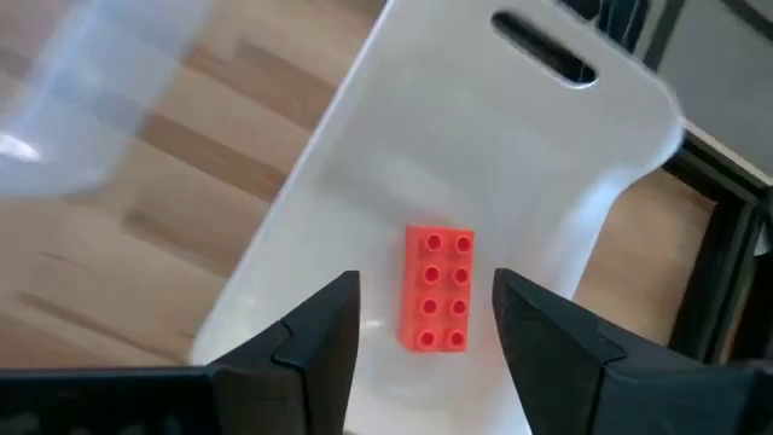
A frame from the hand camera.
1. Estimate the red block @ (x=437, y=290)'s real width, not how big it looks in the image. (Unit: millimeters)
35
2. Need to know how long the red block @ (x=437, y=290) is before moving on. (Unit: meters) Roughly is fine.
0.06
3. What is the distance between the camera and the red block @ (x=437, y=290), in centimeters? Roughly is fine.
20
